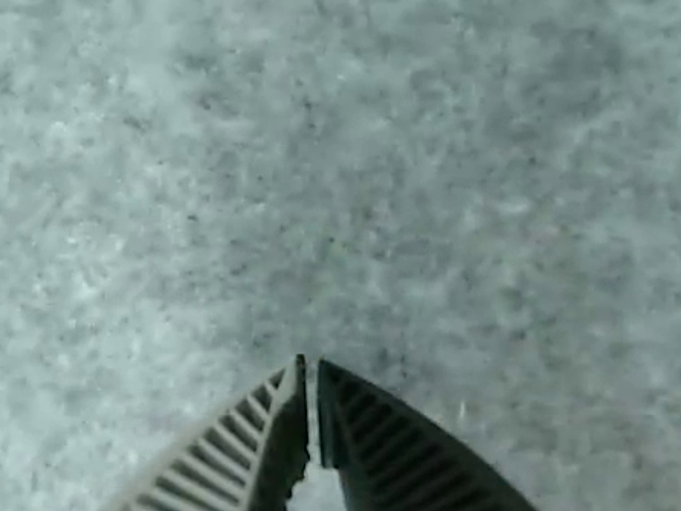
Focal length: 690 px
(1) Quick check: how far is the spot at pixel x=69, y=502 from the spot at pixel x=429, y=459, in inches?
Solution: Just about 4.0 inches.
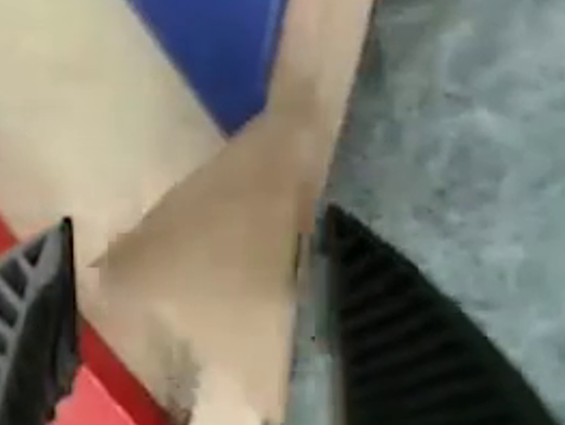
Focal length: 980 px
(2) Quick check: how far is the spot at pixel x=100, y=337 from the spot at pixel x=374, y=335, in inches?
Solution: Just about 2.1 inches.
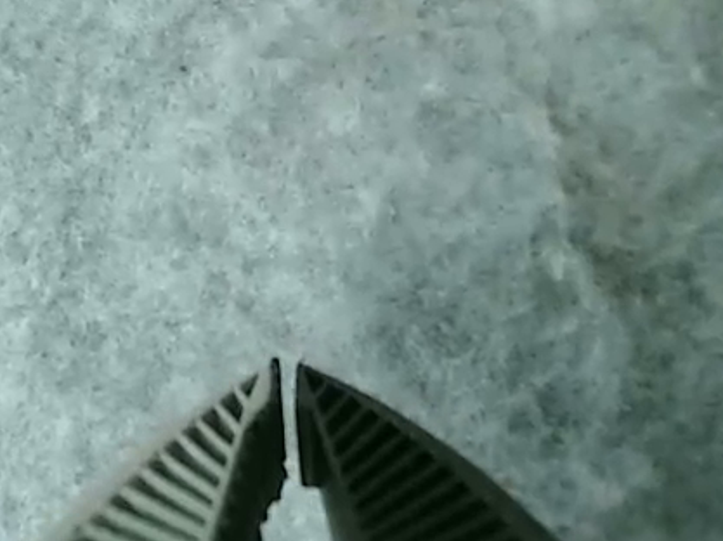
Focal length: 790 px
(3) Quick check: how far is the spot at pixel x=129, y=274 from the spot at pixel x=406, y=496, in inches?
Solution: Just about 3.6 inches.
